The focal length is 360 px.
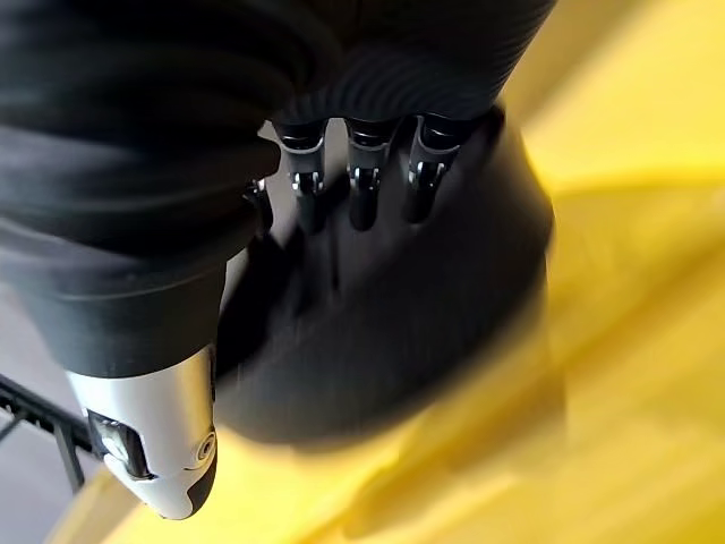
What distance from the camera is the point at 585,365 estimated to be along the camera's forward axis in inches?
5.29

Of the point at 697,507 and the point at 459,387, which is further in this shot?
the point at 459,387

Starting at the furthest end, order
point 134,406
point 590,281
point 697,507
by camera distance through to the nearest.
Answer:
point 590,281 → point 697,507 → point 134,406

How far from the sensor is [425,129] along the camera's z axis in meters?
0.113

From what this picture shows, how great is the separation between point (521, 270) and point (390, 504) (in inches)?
4.67

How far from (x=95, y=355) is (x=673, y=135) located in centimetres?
23.4

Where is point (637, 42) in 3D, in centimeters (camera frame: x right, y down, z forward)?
(15.7, -13.3, 18.9)

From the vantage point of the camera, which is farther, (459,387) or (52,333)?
(459,387)

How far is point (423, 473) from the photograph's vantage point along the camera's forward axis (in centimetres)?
15.3

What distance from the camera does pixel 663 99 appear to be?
0.171m

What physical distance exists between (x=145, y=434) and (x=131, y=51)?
68mm

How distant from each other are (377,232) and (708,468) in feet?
0.473

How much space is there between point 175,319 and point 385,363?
117mm

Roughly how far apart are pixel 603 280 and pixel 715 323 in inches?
1.41

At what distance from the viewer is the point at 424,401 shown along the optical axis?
0.159 metres

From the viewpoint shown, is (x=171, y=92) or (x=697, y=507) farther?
(x=697, y=507)

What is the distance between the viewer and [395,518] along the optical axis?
0.499 ft

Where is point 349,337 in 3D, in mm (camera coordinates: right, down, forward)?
(2, 23, 169)

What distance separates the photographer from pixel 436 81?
8.1cm

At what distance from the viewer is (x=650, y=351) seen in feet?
0.408

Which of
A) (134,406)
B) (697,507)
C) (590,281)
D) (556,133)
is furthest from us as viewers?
(556,133)

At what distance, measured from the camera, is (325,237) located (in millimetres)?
186

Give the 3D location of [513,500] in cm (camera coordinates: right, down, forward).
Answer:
(6.1, 7.6, 12.9)
